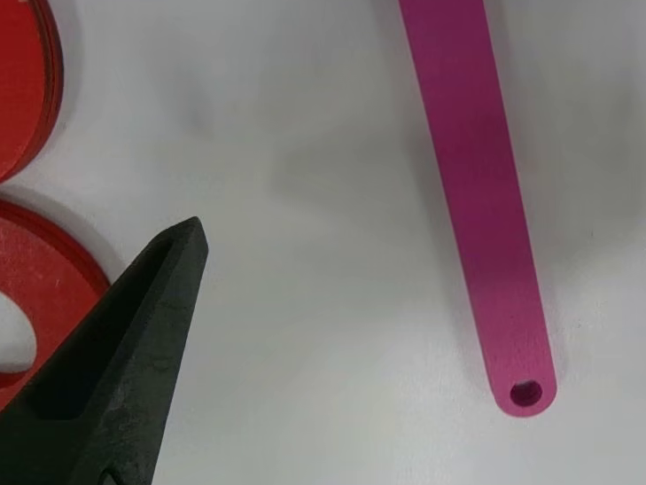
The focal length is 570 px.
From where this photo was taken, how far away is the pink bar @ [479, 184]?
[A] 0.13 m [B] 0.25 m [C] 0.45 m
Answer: A
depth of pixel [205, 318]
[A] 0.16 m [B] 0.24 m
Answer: A
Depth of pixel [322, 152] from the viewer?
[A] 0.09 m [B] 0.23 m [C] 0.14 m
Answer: C
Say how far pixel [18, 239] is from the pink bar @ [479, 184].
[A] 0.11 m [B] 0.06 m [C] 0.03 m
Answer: A
